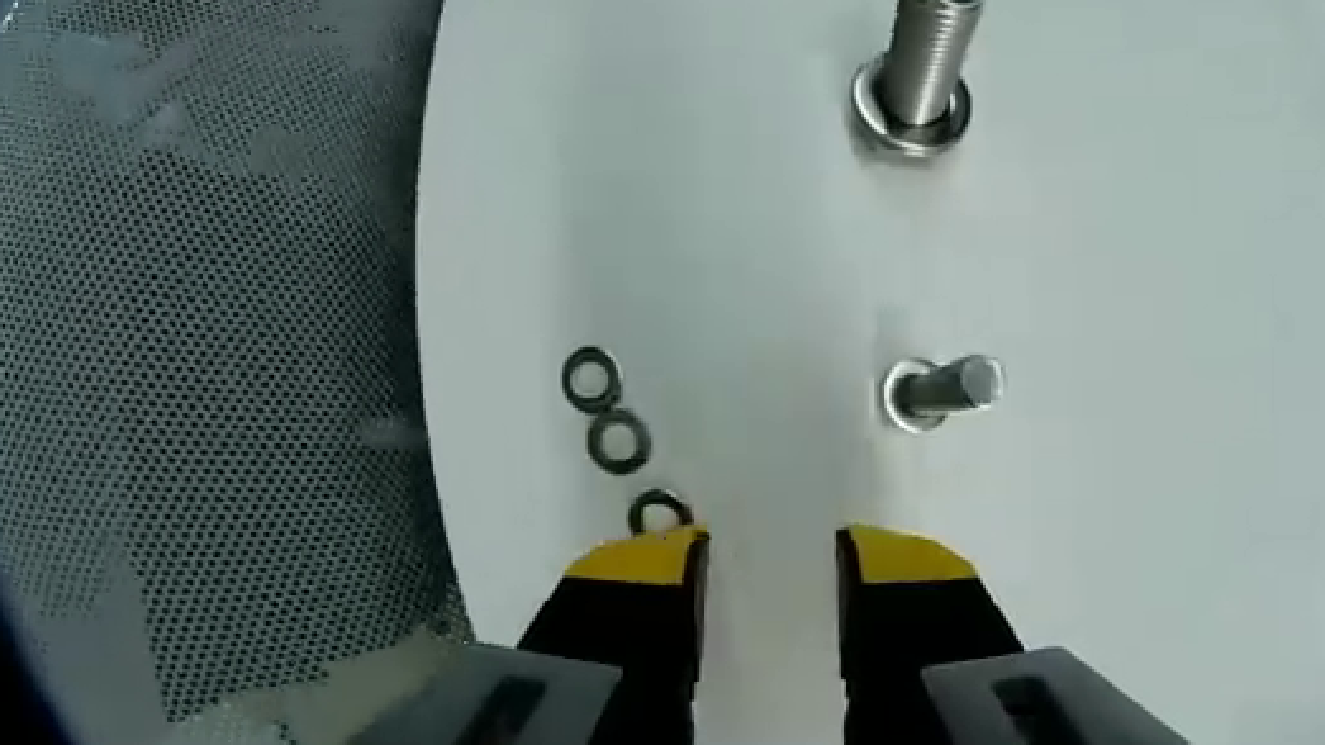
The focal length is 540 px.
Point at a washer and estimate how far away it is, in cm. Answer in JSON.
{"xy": [591, 404], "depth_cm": 15.5}
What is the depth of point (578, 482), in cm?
15.1
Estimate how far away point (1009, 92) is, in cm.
16.6
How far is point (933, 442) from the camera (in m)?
0.144
